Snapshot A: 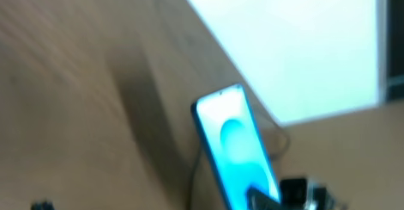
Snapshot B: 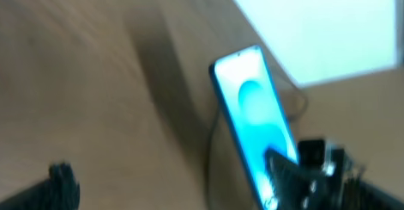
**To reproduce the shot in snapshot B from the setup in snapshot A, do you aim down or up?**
down

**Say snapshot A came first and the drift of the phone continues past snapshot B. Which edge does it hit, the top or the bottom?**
the top

